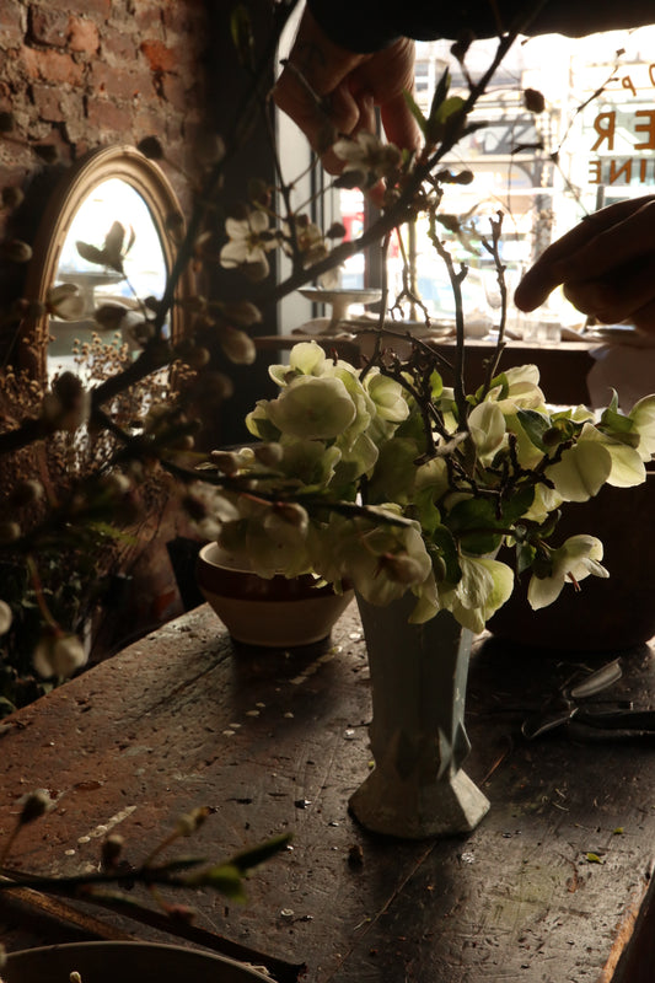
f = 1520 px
Who's closer to the camera, the white ceramic vase or the gilded mirror frame?
The white ceramic vase.
How far back from the lens is the cream stoneware bowl at (267,602), in feet? No need to be exact.
Around 6 feet.
Distance from camera: which is greater, the spot at pixel (536,683) or the spot at pixel (55,252)?
The spot at pixel (55,252).
